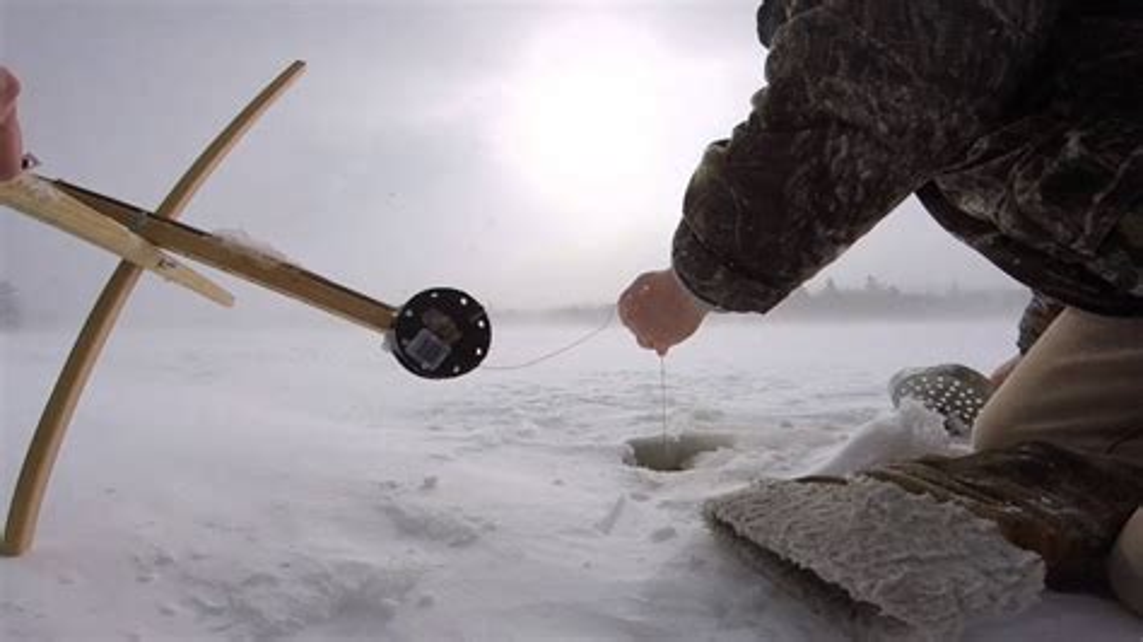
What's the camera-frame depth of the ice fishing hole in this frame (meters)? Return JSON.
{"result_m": 1.567}
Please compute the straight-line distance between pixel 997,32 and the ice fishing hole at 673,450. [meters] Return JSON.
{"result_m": 0.904}
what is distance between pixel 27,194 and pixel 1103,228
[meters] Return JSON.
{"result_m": 1.033}
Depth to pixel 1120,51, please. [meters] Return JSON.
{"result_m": 0.854}
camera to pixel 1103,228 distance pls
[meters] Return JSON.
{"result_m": 0.855}
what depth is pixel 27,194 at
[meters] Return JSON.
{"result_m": 0.941}
